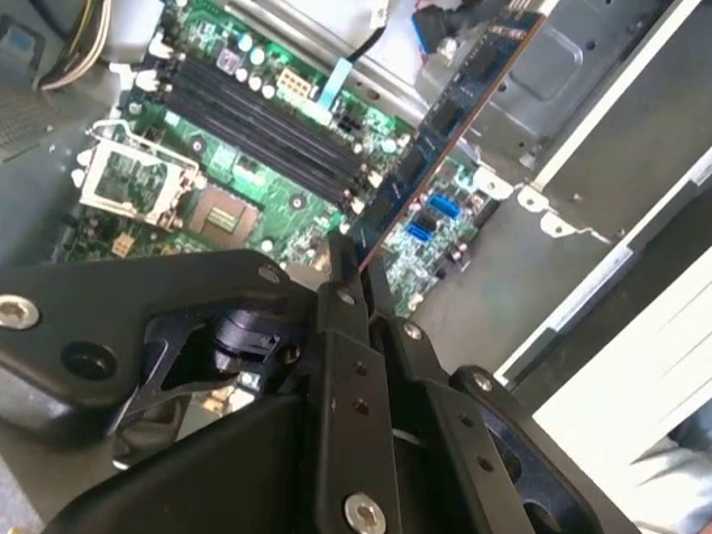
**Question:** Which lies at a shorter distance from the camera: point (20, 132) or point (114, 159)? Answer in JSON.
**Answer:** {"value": "point (20, 132)"}

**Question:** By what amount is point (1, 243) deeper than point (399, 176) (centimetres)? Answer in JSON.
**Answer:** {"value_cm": 11.0}

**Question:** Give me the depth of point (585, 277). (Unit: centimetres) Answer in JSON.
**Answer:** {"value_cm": 22.1}

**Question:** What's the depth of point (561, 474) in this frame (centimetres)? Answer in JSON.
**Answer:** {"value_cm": 9.5}

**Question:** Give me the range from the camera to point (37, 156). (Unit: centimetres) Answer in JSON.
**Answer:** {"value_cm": 25.3}

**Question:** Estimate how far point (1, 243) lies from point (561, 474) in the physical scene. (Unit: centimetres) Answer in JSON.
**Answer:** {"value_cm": 28.6}

